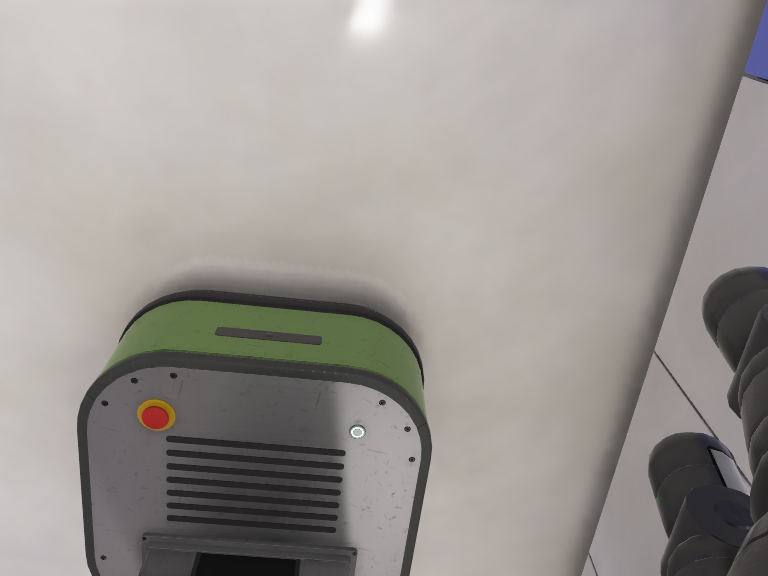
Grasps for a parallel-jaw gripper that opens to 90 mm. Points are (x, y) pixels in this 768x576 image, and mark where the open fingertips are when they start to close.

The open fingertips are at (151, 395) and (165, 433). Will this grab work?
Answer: Yes

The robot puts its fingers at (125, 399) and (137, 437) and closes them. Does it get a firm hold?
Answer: No

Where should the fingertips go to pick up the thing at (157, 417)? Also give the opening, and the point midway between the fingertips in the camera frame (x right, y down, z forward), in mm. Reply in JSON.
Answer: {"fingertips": [[136, 406], [177, 422]], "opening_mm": 53, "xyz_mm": [-285, 159, 899]}

